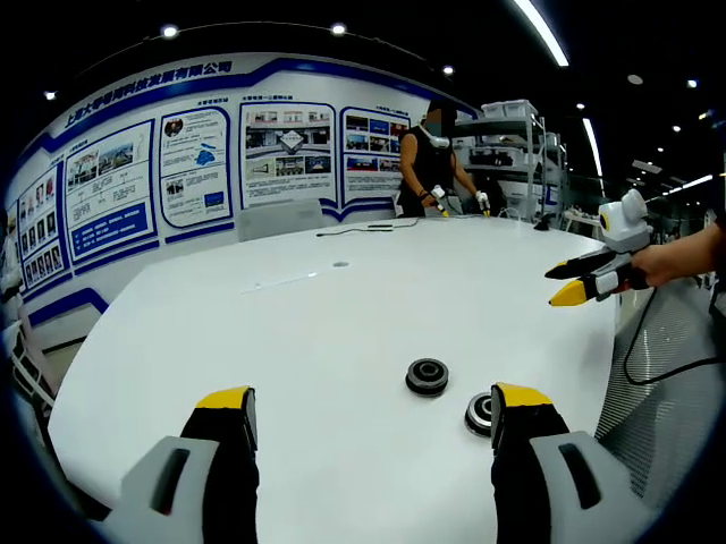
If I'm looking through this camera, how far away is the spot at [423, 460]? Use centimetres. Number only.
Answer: 14.6
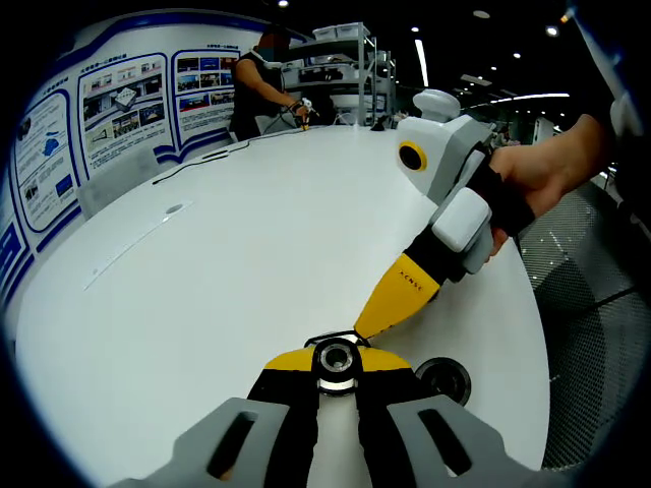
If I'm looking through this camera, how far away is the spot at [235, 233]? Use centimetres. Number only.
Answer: 26.7
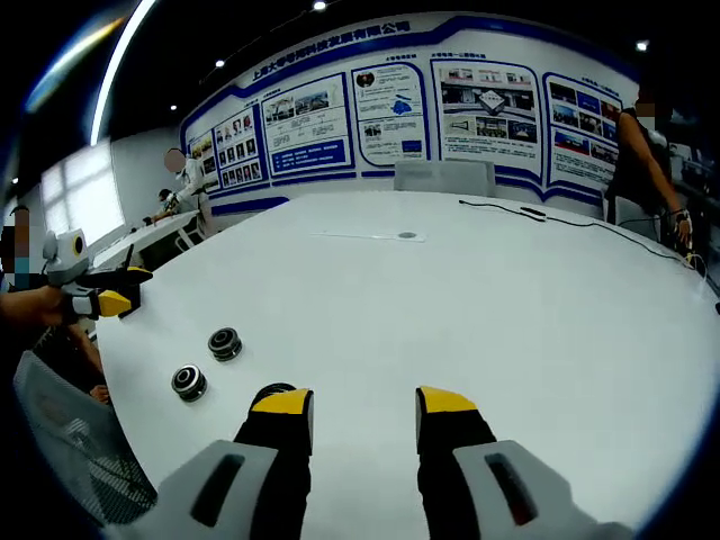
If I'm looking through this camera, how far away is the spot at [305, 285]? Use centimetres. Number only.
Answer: 37.1
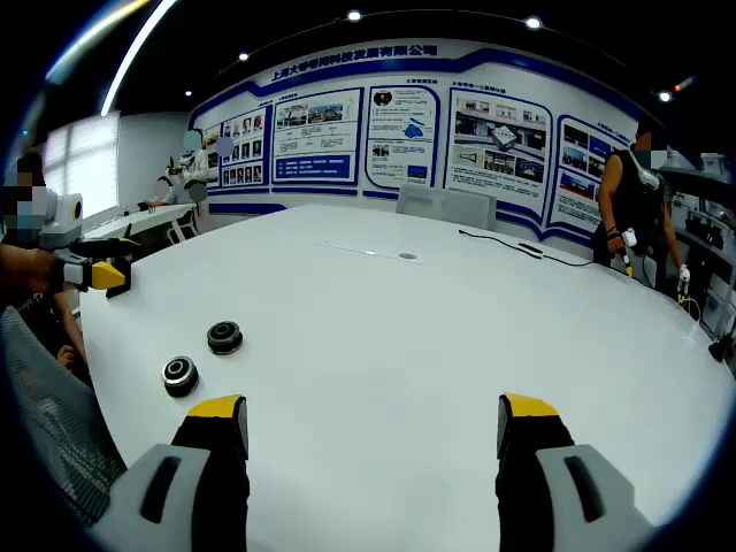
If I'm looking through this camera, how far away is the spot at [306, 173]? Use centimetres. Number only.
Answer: 236.8
